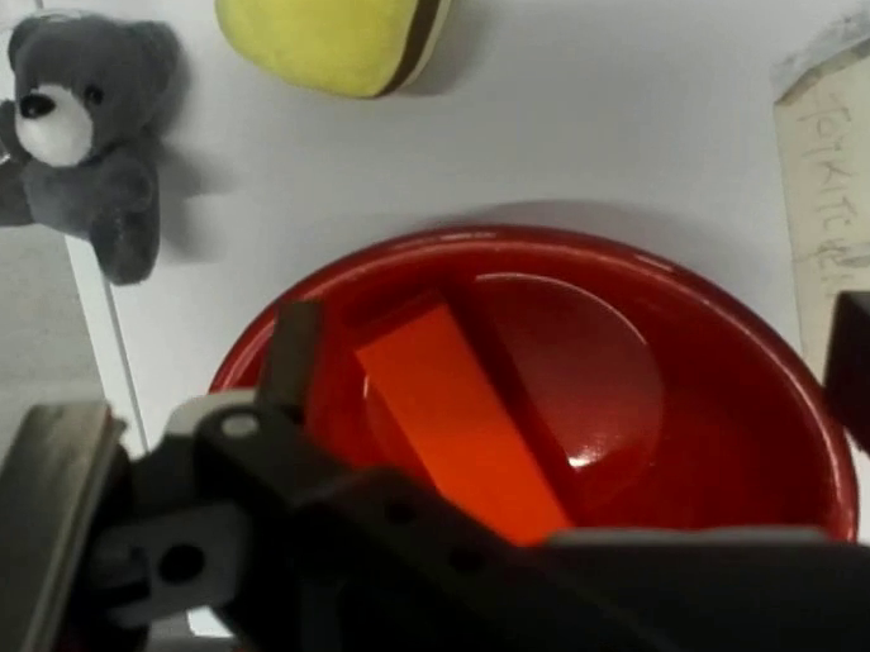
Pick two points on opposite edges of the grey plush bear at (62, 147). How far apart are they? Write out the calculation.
True size: about 5.4 cm
Endpoints: (55, 228), (76, 17)
Apparent size = sqrt((76 - 55)^2 + (228 - 17)^2) = 212 px
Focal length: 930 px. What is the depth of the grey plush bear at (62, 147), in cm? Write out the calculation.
Distance = focal length * true size / apparent size = 930 * 5.4 / 212 = 23.7 cm
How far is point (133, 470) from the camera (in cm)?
11.1
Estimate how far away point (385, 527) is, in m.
0.090
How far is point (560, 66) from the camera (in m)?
0.235
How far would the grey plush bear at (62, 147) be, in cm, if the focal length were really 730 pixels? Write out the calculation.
Distance = focal length * true size / apparent size = 730 * 5.4 / 212 = 18.6 cm
